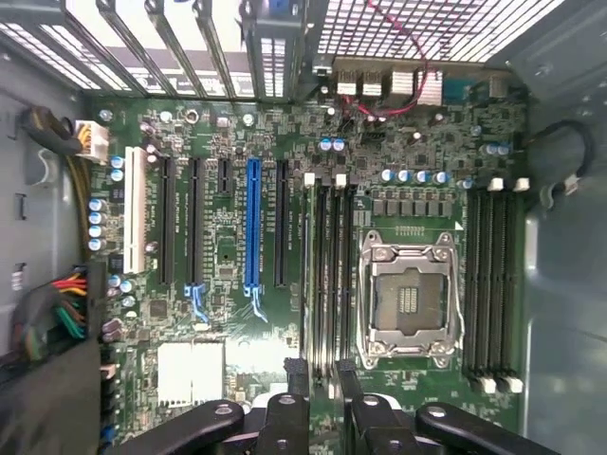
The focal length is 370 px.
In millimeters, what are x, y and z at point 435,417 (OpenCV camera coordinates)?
(36, 50, 100)

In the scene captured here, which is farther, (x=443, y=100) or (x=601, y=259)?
(x=443, y=100)

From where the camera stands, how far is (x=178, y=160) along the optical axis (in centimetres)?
26.9

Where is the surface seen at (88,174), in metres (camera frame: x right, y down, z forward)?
(-0.151, -0.040, 0.261)

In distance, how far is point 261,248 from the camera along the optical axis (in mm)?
273

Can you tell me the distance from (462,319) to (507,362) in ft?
0.171

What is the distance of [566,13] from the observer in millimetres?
182

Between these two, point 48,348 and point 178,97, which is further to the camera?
point 178,97

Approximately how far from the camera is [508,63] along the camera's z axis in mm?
238

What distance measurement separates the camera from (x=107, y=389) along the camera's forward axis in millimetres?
263

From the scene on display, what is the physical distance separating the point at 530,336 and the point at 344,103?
226 millimetres

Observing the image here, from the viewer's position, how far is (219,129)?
0.886ft

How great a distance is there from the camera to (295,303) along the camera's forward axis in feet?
0.907

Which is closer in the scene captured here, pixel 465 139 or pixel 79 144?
pixel 79 144

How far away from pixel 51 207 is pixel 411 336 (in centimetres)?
26.1

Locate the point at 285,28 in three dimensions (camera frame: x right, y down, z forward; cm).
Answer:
(-0.8, -9.2, 16.8)

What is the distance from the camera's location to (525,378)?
284 millimetres

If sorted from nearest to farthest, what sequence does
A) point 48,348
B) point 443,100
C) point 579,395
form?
1. point 48,348
2. point 579,395
3. point 443,100

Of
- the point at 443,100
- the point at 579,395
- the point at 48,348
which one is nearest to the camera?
the point at 48,348

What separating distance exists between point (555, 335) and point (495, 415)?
0.270 ft

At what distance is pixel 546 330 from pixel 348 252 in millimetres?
153

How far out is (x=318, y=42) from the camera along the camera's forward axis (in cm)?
22.3

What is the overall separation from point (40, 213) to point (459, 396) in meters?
0.319
